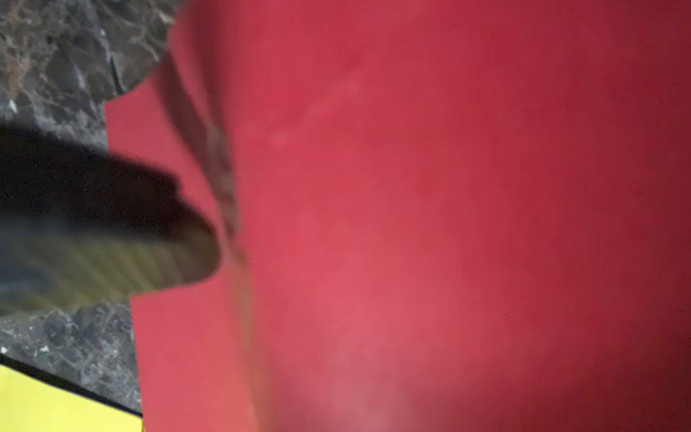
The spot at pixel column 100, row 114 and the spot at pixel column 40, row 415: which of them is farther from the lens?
spot at pixel column 40, row 415
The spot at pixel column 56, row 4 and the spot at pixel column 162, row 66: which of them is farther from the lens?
spot at pixel column 56, row 4
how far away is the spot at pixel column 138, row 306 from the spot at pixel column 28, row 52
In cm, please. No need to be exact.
8
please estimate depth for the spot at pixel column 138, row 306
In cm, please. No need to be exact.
15
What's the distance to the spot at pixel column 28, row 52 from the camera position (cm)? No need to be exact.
17
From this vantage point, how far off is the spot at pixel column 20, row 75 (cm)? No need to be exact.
17
